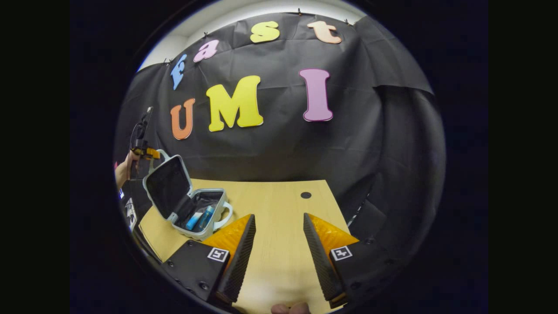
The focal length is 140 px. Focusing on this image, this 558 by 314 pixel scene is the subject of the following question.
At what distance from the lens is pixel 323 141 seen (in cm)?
68.3

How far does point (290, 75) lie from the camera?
1.871ft

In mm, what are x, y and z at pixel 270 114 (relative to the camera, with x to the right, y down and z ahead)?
(-50, -251, 654)

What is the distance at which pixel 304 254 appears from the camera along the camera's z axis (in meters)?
0.324

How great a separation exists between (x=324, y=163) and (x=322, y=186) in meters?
0.145

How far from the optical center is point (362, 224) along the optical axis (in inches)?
33.05

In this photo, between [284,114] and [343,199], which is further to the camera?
[343,199]

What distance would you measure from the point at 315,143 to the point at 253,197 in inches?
17.68

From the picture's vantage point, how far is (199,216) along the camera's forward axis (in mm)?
470

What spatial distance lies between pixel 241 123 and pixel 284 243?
0.661 metres

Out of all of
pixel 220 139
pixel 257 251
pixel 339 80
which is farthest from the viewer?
pixel 220 139

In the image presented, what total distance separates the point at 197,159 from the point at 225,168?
0.802 ft

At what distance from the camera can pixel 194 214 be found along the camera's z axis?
478mm

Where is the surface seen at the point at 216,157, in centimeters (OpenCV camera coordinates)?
(-40.2, -0.9, 79.7)

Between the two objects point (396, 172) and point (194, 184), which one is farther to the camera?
point (194, 184)

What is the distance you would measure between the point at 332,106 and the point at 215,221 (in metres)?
0.792

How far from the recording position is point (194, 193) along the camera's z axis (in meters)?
0.602

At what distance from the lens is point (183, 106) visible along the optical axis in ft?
2.362

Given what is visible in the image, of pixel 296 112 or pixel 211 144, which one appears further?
pixel 211 144

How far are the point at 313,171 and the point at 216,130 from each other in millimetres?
630

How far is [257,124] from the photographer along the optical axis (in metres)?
0.682

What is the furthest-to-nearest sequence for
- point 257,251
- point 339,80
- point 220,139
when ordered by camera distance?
point 220,139 > point 339,80 > point 257,251

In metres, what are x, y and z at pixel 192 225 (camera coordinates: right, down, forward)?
(-0.363, 0.310, 0.410)
